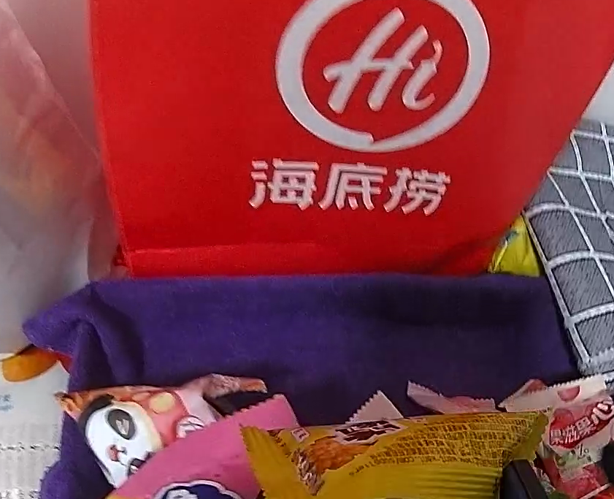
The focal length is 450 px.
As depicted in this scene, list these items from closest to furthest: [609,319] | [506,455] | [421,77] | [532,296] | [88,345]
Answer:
[506,455] → [421,77] → [88,345] → [609,319] → [532,296]

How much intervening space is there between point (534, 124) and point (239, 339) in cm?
18.7

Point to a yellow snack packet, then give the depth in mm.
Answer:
(388,476), 86 mm

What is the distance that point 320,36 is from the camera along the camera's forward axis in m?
0.15

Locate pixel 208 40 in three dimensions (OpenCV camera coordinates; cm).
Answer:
(-3.8, -7.7, 14.8)

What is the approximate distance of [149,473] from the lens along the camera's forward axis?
13.6 cm

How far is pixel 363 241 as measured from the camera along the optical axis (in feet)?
0.78

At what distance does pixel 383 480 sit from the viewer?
0.279ft

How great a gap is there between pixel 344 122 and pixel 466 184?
0.249 feet

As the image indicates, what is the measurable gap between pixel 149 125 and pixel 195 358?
4.80 inches

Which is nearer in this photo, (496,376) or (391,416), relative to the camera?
(391,416)

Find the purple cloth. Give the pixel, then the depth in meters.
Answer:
(337, 330), 0.248 meters

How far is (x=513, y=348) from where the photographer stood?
25.8cm

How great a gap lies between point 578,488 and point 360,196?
178 mm

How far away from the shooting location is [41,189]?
191 mm

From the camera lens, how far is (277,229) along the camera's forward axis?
227 millimetres

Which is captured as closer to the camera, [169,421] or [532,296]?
[169,421]

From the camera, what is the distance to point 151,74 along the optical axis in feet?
0.51

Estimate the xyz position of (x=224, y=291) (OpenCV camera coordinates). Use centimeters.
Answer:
(-4.3, 2.0, 23.2)
